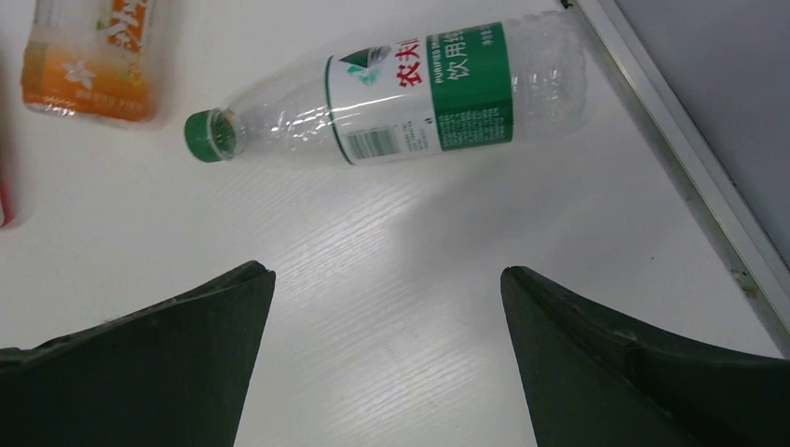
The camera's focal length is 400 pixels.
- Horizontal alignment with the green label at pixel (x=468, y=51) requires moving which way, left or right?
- Right, no doubt.
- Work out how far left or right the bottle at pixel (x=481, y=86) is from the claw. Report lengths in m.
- 0.044 metres right.
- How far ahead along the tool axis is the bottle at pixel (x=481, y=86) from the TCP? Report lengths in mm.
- Approximately 88 millimetres.
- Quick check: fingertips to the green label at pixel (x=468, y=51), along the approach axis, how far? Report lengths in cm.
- 10.2 centimetres or so.
